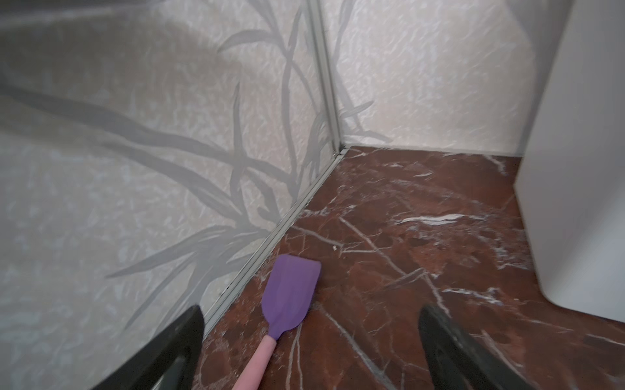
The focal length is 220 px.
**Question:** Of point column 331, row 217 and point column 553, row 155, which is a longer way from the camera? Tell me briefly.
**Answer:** Point column 331, row 217 is more distant.

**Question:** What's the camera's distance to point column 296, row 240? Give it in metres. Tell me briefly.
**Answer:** Depth: 0.376 metres.

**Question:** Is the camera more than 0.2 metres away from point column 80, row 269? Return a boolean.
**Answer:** True

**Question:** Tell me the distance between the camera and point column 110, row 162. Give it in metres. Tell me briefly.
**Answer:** Roughly 0.244 metres from the viewpoint.

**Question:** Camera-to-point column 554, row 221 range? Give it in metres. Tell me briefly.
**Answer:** Roughly 0.223 metres from the viewpoint.

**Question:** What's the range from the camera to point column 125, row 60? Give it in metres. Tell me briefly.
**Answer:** It's about 0.241 metres away.

